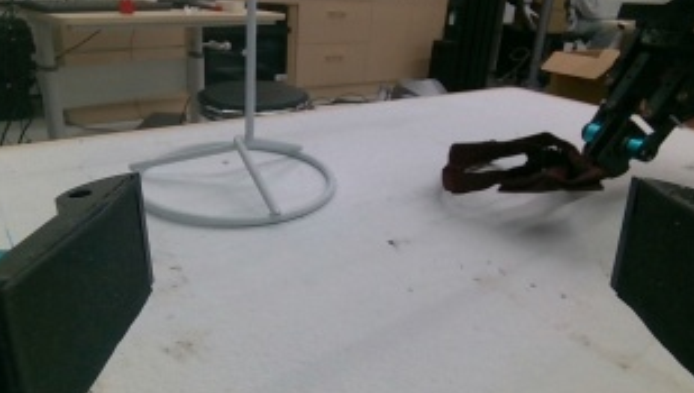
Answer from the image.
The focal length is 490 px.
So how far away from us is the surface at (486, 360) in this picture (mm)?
198

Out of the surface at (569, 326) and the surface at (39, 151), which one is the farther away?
surface at (39, 151)

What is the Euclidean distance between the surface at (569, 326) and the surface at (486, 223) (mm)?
96

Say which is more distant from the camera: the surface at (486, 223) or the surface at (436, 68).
surface at (436, 68)

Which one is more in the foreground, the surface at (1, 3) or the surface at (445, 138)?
surface at (445, 138)

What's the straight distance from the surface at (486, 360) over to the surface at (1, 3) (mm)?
1681

